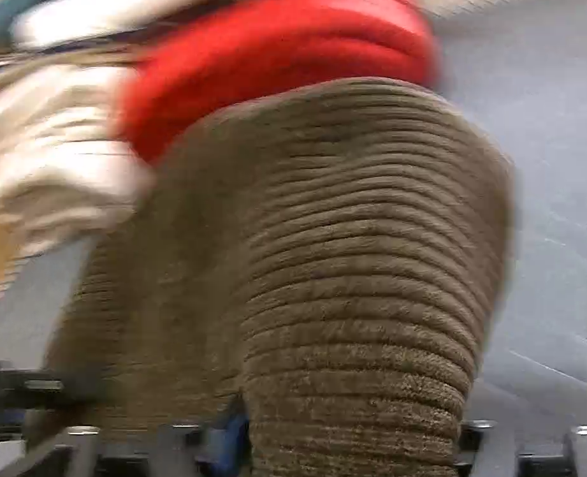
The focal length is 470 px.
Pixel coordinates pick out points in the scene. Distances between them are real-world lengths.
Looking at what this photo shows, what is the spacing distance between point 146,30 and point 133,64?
0.082 m

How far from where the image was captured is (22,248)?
1.150 m

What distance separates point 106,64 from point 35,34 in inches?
9.59

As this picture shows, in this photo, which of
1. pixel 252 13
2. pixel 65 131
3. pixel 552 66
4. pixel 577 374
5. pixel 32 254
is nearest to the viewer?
pixel 577 374

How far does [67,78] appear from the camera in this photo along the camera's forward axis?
0.886m

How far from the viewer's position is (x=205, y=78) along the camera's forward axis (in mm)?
754

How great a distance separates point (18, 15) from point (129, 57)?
39.6 centimetres

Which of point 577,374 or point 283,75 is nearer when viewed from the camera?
point 577,374

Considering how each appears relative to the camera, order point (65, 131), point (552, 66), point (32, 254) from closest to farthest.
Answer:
1. point (552, 66)
2. point (65, 131)
3. point (32, 254)

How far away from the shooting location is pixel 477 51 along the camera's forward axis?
79.6cm

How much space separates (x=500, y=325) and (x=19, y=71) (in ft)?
3.497

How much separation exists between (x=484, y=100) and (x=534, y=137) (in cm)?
15.0

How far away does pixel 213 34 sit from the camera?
76.8 cm

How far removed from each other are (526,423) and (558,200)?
0.797ft

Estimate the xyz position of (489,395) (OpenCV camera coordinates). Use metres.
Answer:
(0.140, 0.111, 0.310)

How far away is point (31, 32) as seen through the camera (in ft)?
3.032

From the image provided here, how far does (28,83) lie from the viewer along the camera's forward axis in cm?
91.6

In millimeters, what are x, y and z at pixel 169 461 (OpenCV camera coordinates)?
(-24, 41, 80)

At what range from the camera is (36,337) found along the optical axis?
2.612 feet

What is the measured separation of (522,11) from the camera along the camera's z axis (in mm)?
873

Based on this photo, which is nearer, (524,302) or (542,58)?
(524,302)

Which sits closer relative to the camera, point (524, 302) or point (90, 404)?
point (90, 404)

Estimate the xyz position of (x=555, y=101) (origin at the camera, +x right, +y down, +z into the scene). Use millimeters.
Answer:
(346, -193, 558)
